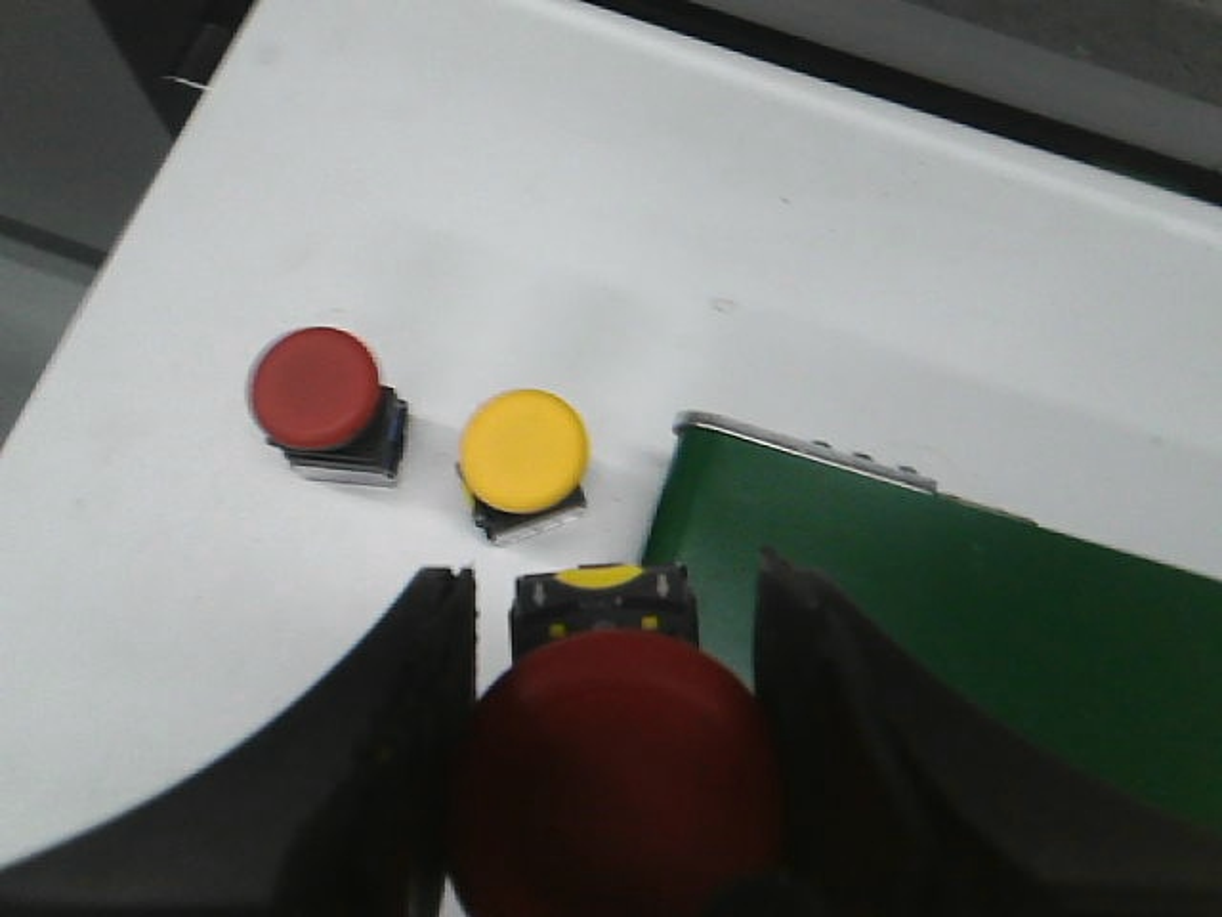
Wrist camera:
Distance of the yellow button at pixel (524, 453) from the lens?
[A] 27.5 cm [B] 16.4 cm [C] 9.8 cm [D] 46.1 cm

[A] 27.5 cm

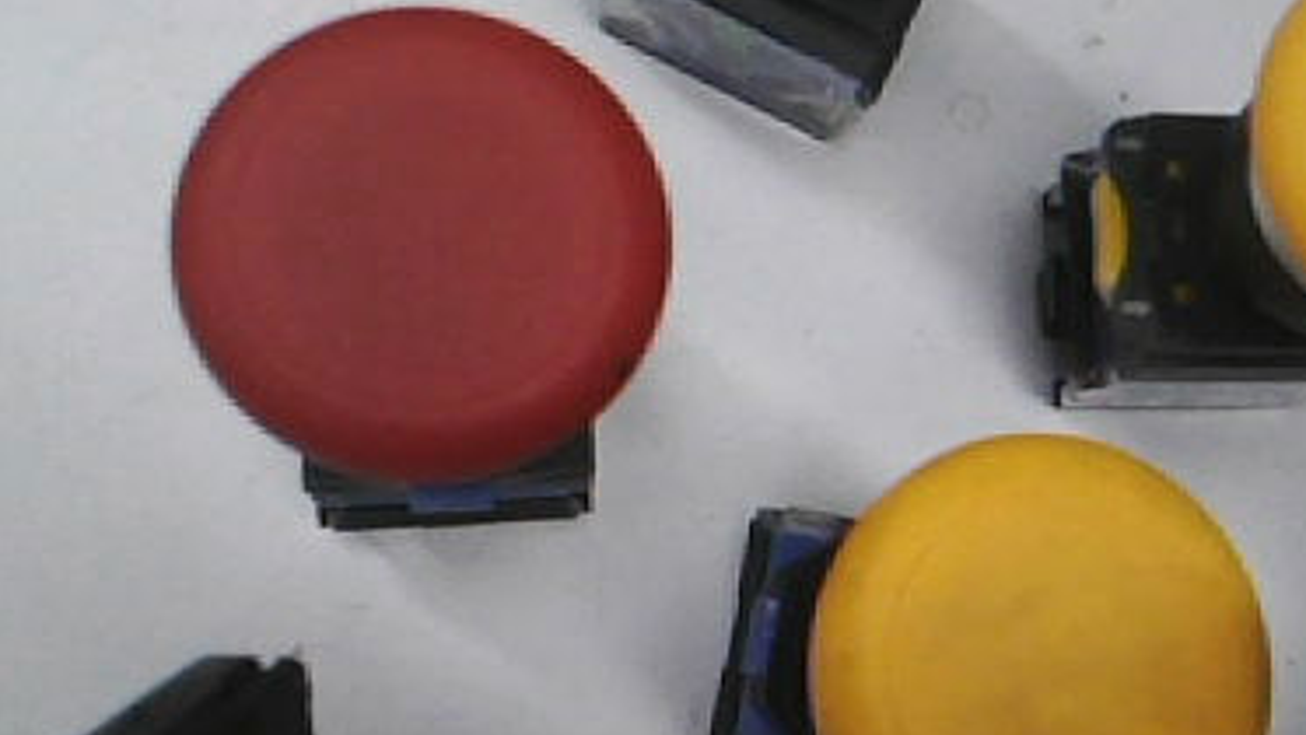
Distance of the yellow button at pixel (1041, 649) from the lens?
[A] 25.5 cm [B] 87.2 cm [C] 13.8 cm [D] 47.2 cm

[C] 13.8 cm

